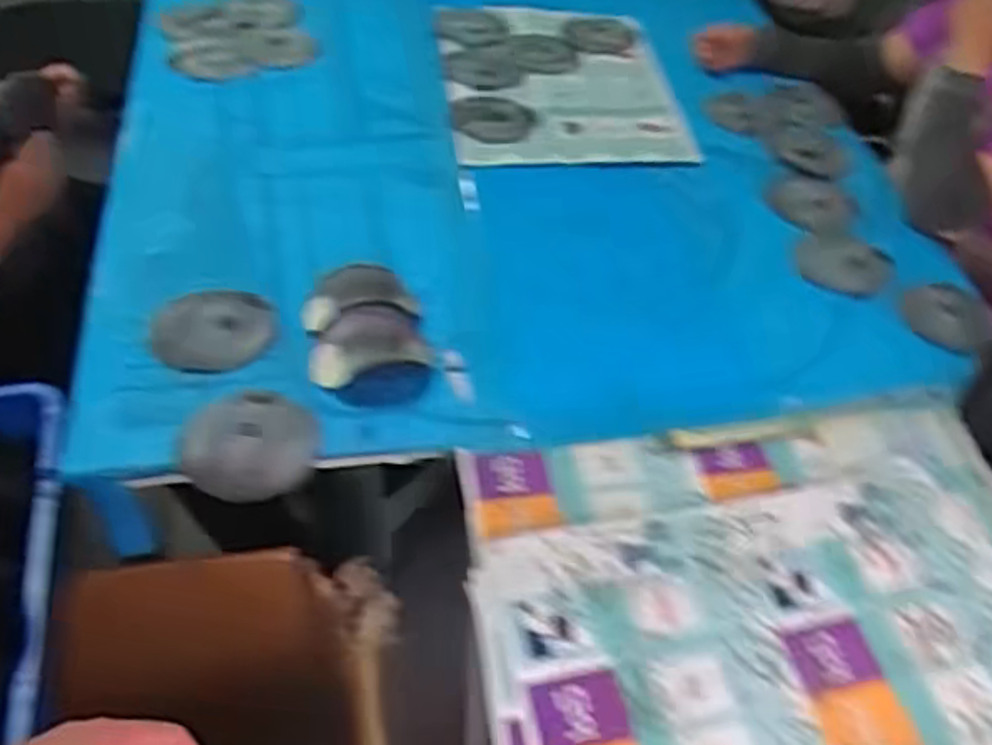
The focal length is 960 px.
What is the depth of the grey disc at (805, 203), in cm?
146.4
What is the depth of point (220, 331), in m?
1.165
